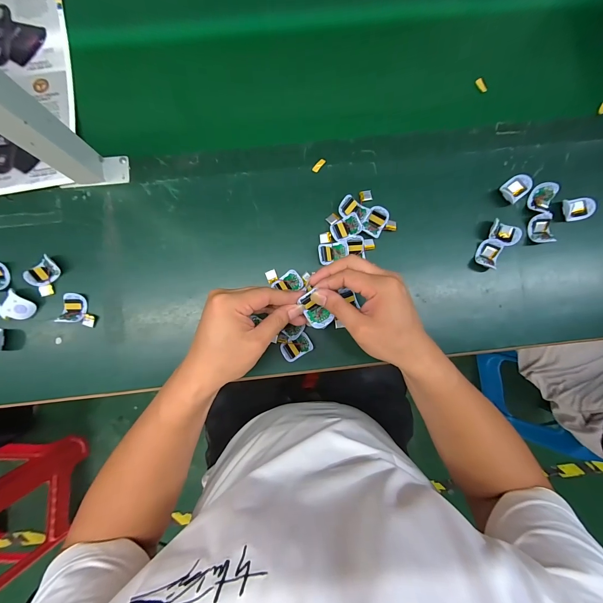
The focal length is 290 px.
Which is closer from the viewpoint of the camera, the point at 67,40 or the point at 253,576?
the point at 253,576

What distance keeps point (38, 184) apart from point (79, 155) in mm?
101

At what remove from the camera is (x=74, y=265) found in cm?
41.7

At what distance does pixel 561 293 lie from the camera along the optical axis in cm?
43.6

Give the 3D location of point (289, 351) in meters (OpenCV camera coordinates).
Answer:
(-0.017, 0.070, 0.406)

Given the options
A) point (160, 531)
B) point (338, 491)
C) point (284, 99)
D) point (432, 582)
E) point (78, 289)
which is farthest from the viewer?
point (284, 99)

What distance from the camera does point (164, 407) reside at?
0.944 feet

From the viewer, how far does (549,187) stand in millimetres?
423

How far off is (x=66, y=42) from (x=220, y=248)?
395 mm

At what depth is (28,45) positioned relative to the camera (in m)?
0.438

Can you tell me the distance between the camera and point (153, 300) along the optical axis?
413mm

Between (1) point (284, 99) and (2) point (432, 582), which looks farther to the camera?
(1) point (284, 99)

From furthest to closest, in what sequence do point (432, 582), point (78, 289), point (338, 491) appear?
point (78, 289)
point (338, 491)
point (432, 582)

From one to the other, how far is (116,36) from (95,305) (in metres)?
0.430

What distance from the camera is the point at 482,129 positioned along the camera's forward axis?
43.6 cm

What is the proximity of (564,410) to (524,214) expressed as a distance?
1.692ft

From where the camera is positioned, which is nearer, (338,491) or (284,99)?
(338,491)

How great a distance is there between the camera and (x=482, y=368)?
104.1cm

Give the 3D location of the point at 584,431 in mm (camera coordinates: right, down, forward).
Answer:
(614, 281, 631)

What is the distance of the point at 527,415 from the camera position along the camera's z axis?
3.134 ft

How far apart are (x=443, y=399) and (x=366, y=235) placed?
236 millimetres

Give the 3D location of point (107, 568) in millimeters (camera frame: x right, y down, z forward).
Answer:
(-168, 231, 250)

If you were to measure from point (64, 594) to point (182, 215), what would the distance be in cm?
40.7
